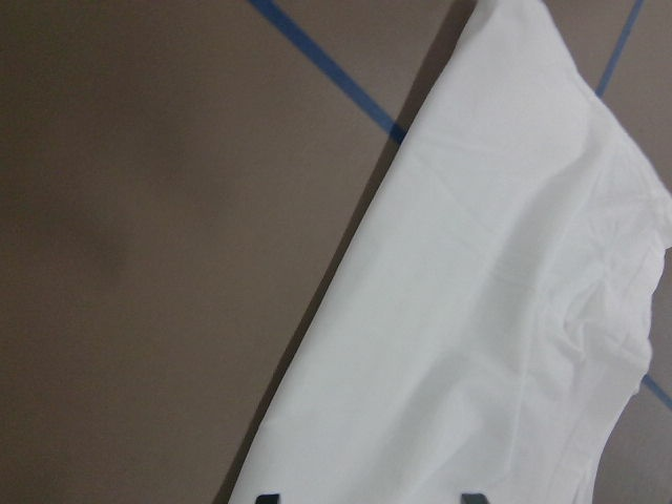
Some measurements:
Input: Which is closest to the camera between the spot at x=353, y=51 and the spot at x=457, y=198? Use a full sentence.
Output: Of the spot at x=353, y=51 and the spot at x=457, y=198, nearest the camera position is the spot at x=353, y=51.
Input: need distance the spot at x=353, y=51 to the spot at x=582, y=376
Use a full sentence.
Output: The estimated distance from the spot at x=582, y=376 to the spot at x=353, y=51 is 33.0 cm.
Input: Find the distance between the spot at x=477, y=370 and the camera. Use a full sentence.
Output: The depth at the spot at x=477, y=370 is 34.8 cm.
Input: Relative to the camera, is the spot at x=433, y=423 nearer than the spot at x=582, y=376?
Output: yes
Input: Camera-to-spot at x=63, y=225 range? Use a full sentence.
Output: The camera sees the spot at x=63, y=225 at a depth of 20.5 cm.
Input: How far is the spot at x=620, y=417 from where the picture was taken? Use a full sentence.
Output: Relative to the camera, the spot at x=620, y=417 sits at a depth of 45.5 cm.
